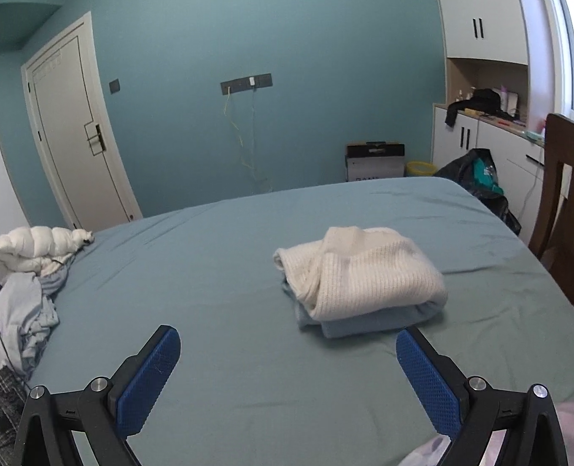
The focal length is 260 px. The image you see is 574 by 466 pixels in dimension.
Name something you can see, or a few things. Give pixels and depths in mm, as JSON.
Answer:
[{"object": "dark bag", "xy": [477, 179], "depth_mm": 1120}, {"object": "blue bed", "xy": [242, 279], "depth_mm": 597}, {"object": "folded light-blue garment", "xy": [372, 320], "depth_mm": 416}, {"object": "folded cream knit sweater", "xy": [362, 274], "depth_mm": 404}]

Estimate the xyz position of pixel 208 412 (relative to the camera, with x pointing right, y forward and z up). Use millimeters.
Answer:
(-129, 336, -290)

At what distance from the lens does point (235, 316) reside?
50.5 cm

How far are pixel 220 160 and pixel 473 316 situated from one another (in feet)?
5.467

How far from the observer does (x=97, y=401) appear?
0.162ft

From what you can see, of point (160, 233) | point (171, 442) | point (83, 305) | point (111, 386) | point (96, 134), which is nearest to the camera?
point (111, 386)

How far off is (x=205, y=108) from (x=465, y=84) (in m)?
1.794

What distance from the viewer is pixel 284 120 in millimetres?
1572

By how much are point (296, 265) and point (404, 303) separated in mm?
198

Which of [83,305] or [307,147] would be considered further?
[307,147]

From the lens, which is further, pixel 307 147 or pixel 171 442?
pixel 307 147

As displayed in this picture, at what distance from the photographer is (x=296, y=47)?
1.306 metres

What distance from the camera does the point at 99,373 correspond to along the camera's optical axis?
39.0 centimetres

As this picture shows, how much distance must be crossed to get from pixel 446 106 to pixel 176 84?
1800 mm

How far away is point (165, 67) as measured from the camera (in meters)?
1.299

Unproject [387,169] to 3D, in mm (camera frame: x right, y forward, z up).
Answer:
(693, 1679, 449)

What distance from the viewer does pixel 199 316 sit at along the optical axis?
1.691 ft

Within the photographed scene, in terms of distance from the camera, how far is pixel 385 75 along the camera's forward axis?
1.399m
